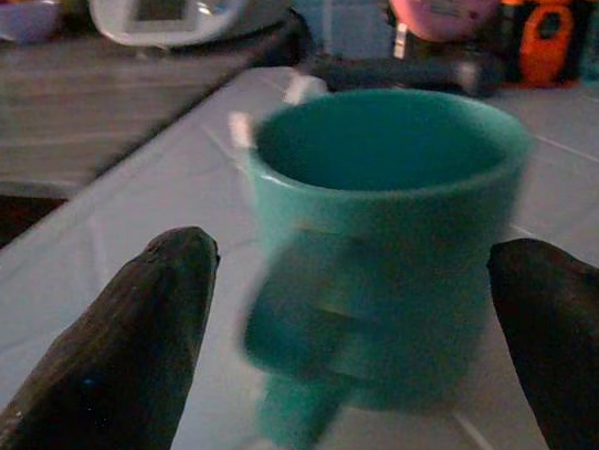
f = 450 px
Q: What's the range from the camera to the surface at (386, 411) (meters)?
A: About 0.152 m
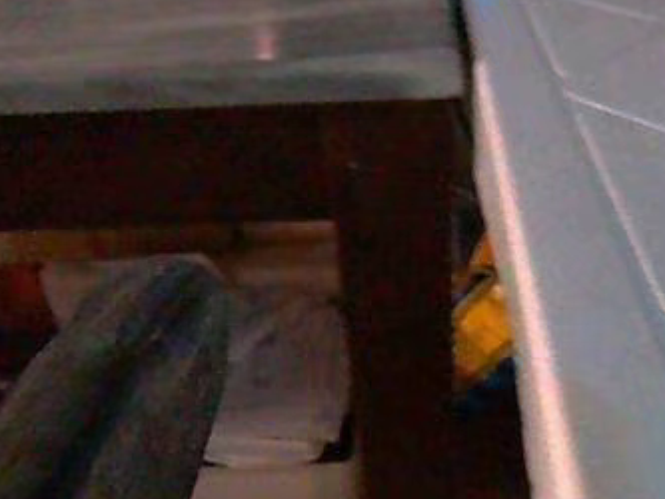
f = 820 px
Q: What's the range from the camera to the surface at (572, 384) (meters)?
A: About 0.173 m
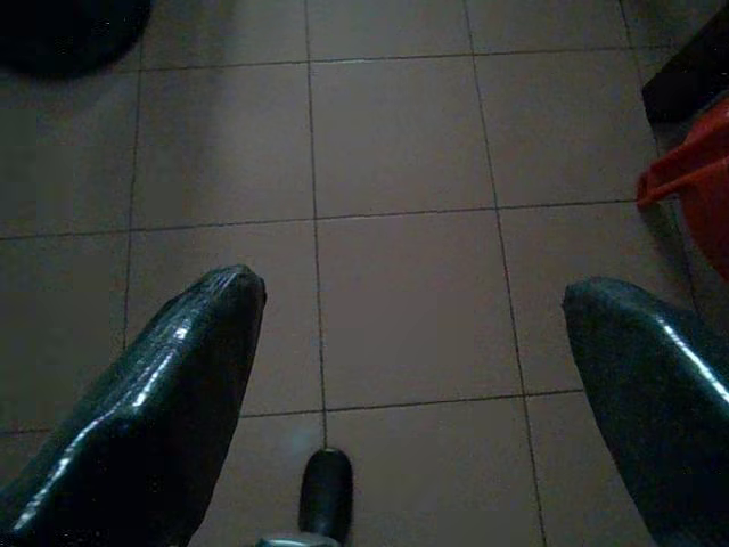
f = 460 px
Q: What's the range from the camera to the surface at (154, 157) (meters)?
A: About 0.785 m
